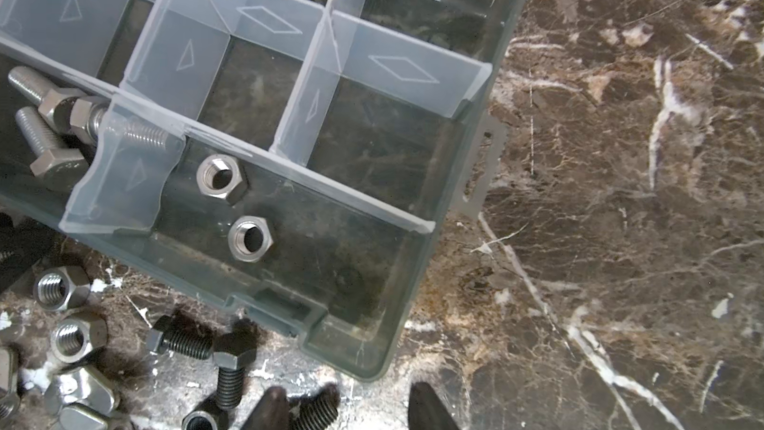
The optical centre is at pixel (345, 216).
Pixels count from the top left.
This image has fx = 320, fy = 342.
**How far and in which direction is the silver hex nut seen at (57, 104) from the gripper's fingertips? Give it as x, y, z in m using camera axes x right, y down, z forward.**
(-0.160, -0.109, 0.081)

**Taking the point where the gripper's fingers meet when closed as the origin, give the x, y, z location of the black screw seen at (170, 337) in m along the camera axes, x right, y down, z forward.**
(-0.096, 0.010, 0.080)

